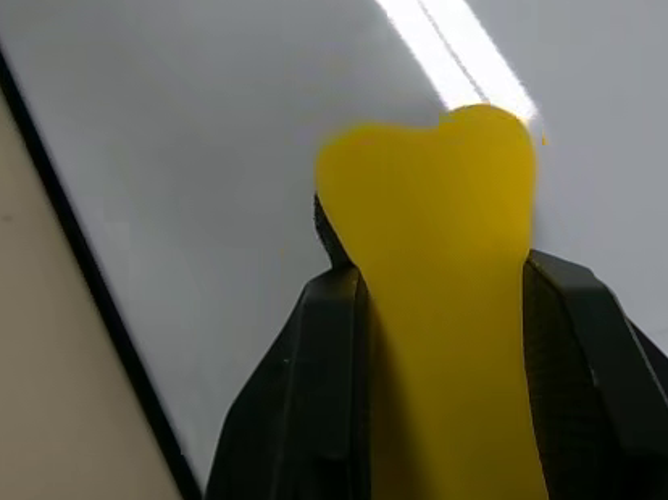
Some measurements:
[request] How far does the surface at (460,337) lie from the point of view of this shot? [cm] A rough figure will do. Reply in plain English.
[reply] The surface at (460,337) lies at roughly 9cm from the camera.
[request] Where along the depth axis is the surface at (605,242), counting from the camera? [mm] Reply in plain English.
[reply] The range from the camera to the surface at (605,242) is 111mm.
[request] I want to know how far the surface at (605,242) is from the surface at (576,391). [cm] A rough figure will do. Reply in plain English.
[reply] The segment joining the surface at (605,242) and the surface at (576,391) has a length of 5cm.
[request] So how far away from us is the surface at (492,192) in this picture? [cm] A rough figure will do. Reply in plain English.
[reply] Along the camera's viewing axis, the surface at (492,192) is 9cm out.
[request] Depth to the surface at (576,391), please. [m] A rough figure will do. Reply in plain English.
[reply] The surface at (576,391) sits 0.07m from the camera.
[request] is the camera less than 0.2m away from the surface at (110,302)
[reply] Yes
